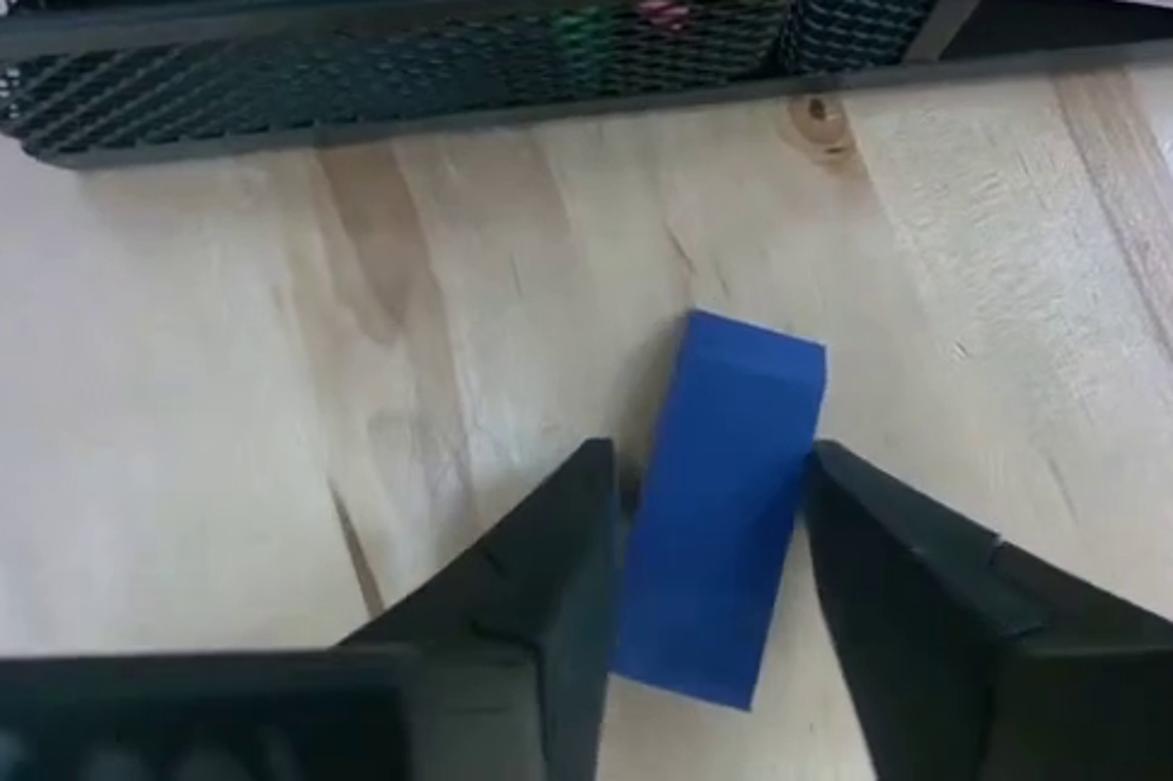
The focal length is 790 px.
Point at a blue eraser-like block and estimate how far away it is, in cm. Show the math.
Location: (746, 385)
Endpoints: (674, 691), (759, 328)
Apparent size = √((759 − 674)² + (691 − 328)²) = 373 px
True size ≈ 4.7 cm
Distance from the camera = focal length × true size / apparent size = 790 × 4.7 / 373 = 10.0 cm
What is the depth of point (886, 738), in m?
0.082
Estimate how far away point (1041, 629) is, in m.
0.061
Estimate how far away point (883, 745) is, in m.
0.083
